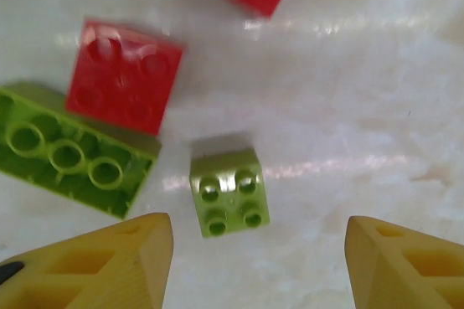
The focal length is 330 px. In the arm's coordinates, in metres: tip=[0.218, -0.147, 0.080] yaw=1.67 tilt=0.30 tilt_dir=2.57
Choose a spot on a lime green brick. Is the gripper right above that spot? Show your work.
Lime green brick: pixel (227, 182)
Going straight down, the gripper lands at: (236, 163)
Error right in the image ~ -0.005 m
Error up in the image ~ -0.008 m
Image right, in the arm's axes = (cos(yaw), sin(yaw)) = (cos(1.67), sin(1.67)) = (-0.099, 0.995)
Image up, in the arm's axes = (-sin(yaw), cos(yaw)) = (-0.995, -0.099)
Move = error right * image right + error up * image up = -0.005 * (-0.099, 0.995) + (-0.008) * (-0.995, -0.099) = (0.008, -0.004) m
Goal = tip + move = (0.218, -0.147) + (0.008, -0.004) = (0.226, -0.151) m
Distance to move = sqrt(0.008**2 + (-0.004)**2) = 0.009 m
Lined up (within 0.02 m)? 0.009 < 0.02, so yes
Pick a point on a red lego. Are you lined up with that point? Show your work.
Red lego: pixel (125, 70)
Going straight down, the gripper lands at: (236, 163)
Error right in the image ~ -0.039 m
Error up in the image ~ 0.043 m
Image right, in the arm's axes = (cos(yaw), sin(yaw)) = (cos(1.67), sin(1.67)) = (-0.099, 0.995)
Image up, in the arm's axes = (-sin(yaw), cos(yaw)) = (-0.995, -0.099)
Move = error right * image right + error up * image up = -0.039 * (-0.099, 0.995) + 0.043 * (-0.995, -0.099) = (-0.039, -0.043) m
Goal = tip + move = (0.218, -0.147) + (-0.039, -0.043) = (0.179, -0.190) m
Distance to move = sqrt((-0.039)**2 + (-0.043)**2) = 0.058 m
Lined up (within 0.02 m)? 0.058 >= 0.02, so no
